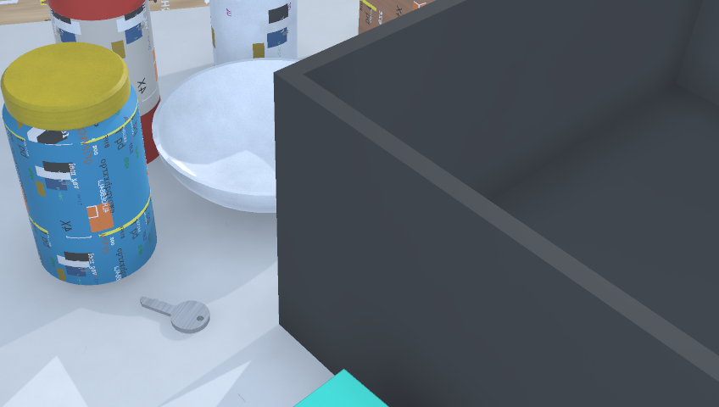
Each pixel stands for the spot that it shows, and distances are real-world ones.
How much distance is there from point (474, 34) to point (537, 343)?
19.9cm

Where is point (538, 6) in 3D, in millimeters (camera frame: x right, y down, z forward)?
(101, -111, 522)

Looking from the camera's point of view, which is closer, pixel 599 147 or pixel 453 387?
pixel 453 387

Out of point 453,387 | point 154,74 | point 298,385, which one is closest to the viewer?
point 453,387

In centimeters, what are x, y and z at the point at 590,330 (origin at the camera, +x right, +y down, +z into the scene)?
(8.2, 4.5, 32.8)

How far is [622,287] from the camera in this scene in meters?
0.555

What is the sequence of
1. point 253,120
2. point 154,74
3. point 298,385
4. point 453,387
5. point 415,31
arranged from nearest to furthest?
point 453,387
point 415,31
point 298,385
point 154,74
point 253,120

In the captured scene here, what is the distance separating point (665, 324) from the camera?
310mm

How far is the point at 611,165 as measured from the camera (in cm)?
64.3

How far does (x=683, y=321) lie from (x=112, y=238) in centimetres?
33.1

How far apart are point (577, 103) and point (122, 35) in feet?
0.982

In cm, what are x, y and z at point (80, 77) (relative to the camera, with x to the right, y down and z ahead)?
(-14.4, -6.5, 47.5)

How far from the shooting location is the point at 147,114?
60.5cm

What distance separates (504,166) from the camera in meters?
0.596

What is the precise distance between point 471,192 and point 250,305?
217 millimetres

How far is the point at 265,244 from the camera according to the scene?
0.573 m

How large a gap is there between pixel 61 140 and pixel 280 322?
0.156 meters

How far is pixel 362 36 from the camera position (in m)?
0.439

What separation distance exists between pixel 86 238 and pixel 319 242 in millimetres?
144

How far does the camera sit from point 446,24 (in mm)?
469

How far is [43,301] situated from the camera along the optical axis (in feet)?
1.740

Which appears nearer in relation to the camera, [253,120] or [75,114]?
[75,114]
